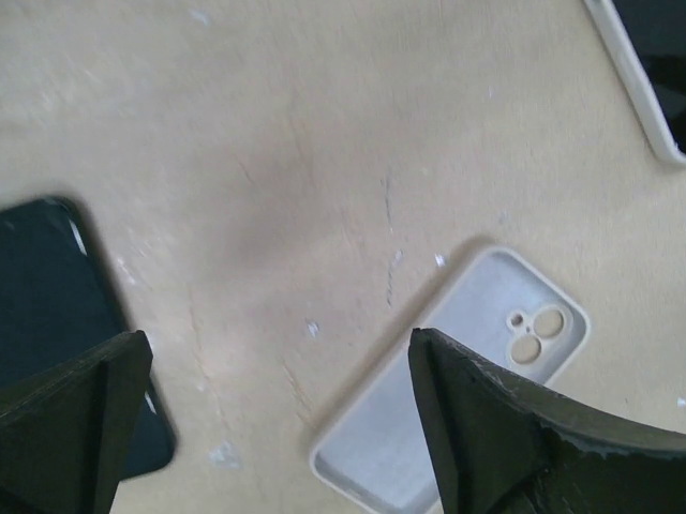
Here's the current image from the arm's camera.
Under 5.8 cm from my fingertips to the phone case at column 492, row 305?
nope
